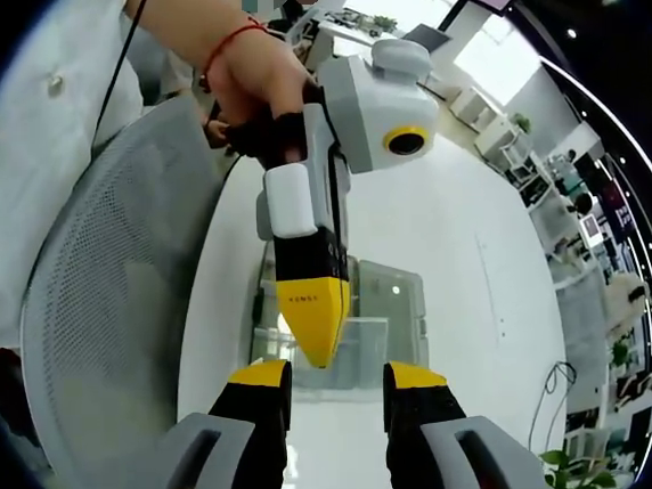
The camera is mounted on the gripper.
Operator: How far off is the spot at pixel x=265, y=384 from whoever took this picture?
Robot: ~7.8 centimeters
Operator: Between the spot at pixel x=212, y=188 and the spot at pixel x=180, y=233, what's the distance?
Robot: ~8.8 centimeters
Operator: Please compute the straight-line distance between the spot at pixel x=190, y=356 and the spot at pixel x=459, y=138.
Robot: ~391.4 centimeters
